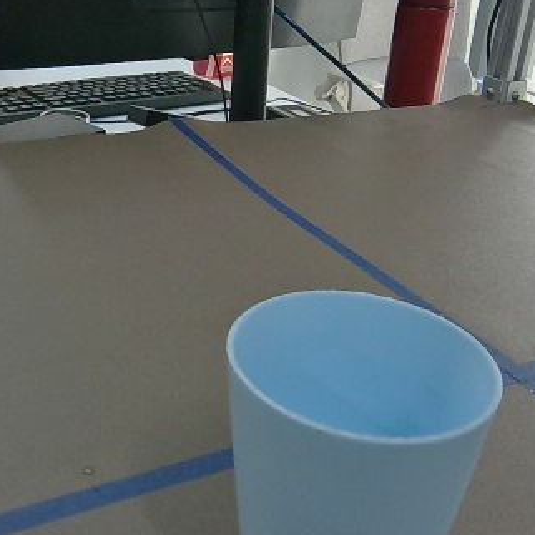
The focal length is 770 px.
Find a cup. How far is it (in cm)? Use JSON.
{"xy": [364, 399], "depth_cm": 26.2}
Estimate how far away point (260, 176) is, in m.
0.59
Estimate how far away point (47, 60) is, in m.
0.74
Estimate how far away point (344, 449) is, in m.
0.20
